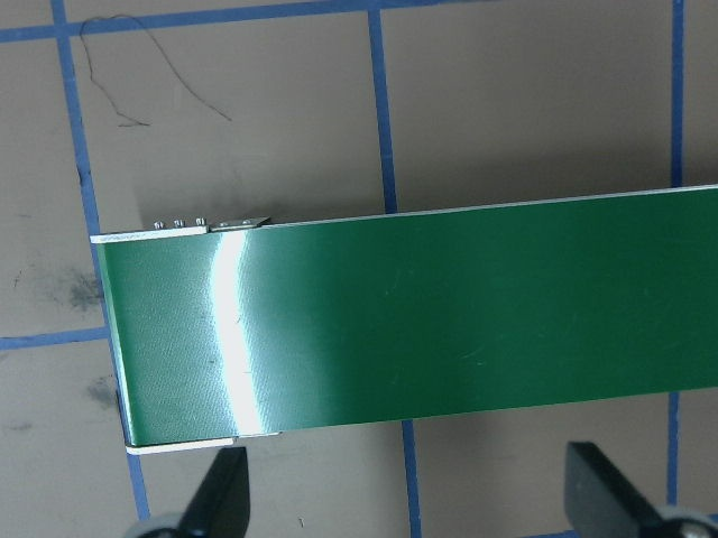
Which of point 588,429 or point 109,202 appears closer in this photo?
point 109,202

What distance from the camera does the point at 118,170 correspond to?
41.6cm

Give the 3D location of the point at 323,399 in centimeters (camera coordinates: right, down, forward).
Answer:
(-2.9, 9.6, 37.7)

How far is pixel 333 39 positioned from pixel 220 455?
0.354m

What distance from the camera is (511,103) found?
420 mm

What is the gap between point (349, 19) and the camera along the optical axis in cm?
40.5

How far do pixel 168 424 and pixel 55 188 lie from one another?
0.691ft

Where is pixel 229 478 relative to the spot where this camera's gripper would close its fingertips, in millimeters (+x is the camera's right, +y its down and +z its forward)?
(-45, -7, -34)

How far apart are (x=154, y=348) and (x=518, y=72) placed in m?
0.350

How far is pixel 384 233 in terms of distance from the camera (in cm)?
36.3

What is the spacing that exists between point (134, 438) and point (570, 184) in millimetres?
393

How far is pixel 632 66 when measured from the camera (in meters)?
0.419

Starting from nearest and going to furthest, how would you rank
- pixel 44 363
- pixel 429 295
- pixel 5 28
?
pixel 429 295 < pixel 5 28 < pixel 44 363

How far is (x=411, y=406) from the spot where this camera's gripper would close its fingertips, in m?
0.224

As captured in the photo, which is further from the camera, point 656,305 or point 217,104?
point 217,104

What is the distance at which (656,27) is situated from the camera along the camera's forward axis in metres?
0.415

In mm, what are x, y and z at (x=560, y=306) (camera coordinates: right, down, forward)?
(142, 28, 375)

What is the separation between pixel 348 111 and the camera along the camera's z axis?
0.416m

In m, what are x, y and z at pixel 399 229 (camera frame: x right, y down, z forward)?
(0.025, -0.027, 0.363)

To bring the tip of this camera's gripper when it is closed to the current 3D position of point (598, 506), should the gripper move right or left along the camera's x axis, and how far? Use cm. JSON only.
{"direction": "right", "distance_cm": 4.5}

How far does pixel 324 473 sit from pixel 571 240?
28.8 cm

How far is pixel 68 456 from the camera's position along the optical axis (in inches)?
17.72

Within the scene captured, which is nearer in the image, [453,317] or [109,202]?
[453,317]

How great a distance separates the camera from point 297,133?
417 millimetres

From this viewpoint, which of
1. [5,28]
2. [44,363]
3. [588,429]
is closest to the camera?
[5,28]

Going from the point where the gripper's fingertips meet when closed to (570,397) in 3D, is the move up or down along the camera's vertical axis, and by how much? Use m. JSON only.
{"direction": "down", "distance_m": 0.038}

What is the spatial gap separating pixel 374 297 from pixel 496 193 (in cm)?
14.5
